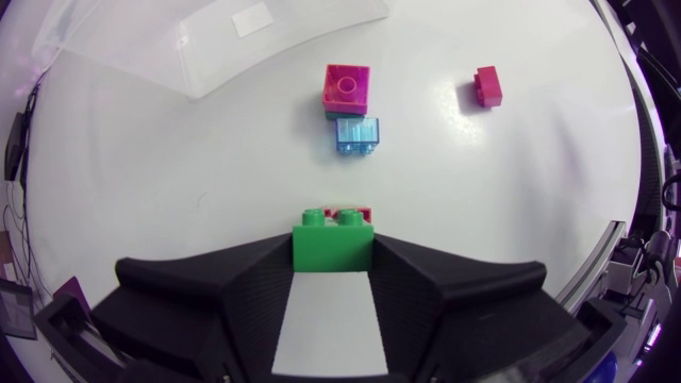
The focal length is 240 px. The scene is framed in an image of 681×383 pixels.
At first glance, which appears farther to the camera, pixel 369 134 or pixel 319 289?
pixel 319 289

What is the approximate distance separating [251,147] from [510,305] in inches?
8.20

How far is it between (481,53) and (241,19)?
0.270 m

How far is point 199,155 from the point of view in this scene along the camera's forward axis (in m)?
0.206

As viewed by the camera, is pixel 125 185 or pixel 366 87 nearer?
pixel 366 87

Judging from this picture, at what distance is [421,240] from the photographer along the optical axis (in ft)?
0.646

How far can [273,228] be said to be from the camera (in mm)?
201

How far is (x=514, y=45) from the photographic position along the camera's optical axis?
208 mm

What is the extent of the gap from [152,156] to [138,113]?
6.4cm

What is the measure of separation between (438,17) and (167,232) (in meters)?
0.375

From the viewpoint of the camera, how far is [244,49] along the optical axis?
211 mm

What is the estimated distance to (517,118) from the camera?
20.2cm

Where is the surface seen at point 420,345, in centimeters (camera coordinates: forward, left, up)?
(4.6, -2.3, -4.3)

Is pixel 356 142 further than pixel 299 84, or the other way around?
pixel 299 84

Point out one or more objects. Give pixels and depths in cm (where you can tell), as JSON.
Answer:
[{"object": "container", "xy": [213, 43], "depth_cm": 21.3}, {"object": "green brick", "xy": [332, 239], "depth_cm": 10.2}, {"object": "single red brick", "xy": [486, 86], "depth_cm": 17.6}, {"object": "blue see-through brick", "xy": [358, 135]}]

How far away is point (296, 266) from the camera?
0.102 metres

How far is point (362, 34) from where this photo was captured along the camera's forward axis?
211 mm

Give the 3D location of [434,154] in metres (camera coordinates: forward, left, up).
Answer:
(0.202, -0.093, 0.017)
